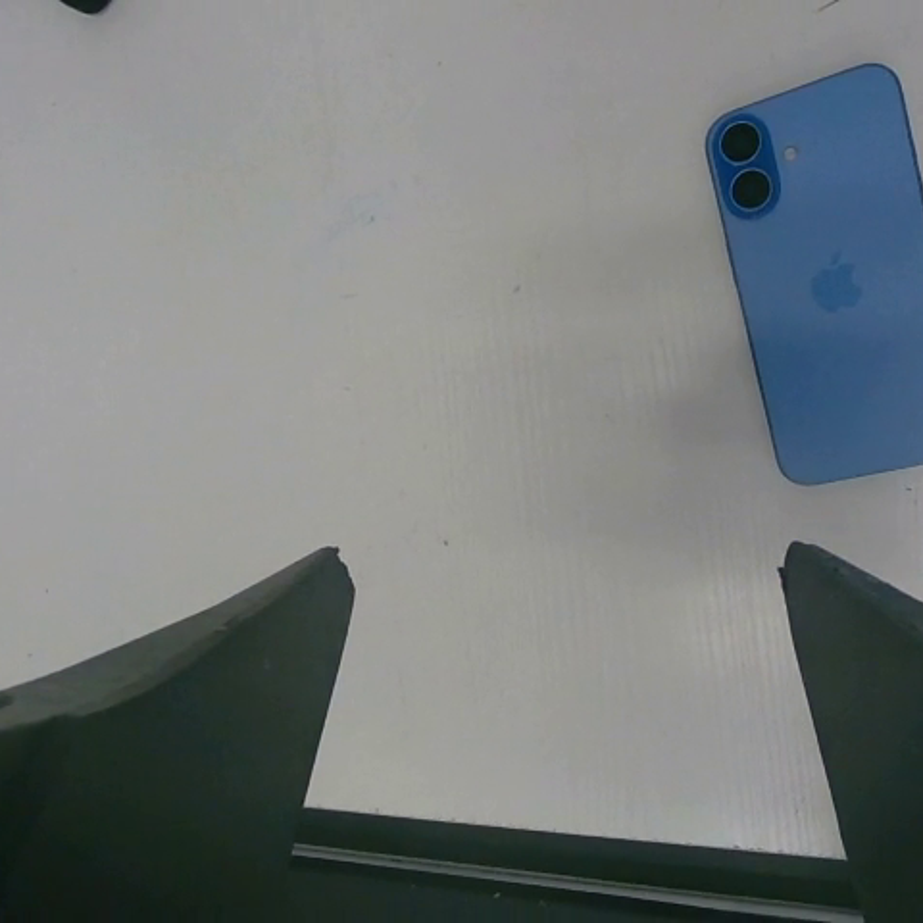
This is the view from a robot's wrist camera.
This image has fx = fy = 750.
Would the gripper have to move left or right to meet the phone?

right

How far forward, along the gripper's axis, is the phone from the tips of the jaws, in cm? No need to be exact. Don't use digits.

sixteen centimetres

